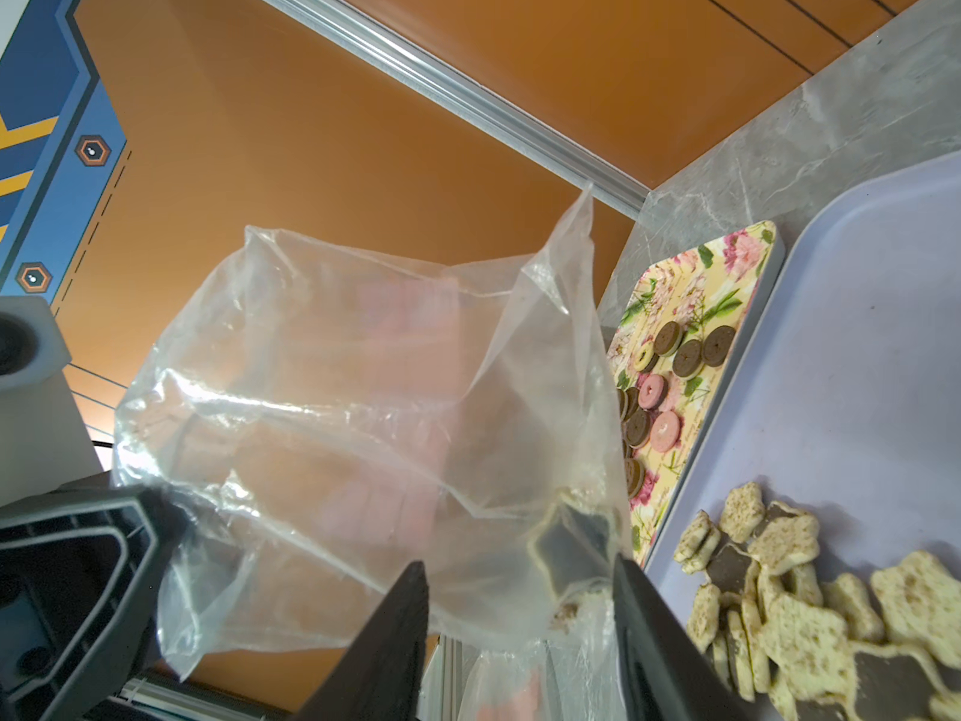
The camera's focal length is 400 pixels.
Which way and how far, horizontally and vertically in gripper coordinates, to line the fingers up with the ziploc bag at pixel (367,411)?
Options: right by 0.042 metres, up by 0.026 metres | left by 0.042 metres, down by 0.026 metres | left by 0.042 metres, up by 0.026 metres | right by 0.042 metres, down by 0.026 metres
left by 0.042 metres, up by 0.026 metres
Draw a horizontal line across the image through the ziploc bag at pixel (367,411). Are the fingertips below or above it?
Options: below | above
below
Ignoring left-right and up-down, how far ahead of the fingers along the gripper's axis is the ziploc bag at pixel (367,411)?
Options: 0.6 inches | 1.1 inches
1.1 inches
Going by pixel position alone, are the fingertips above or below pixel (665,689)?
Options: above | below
above
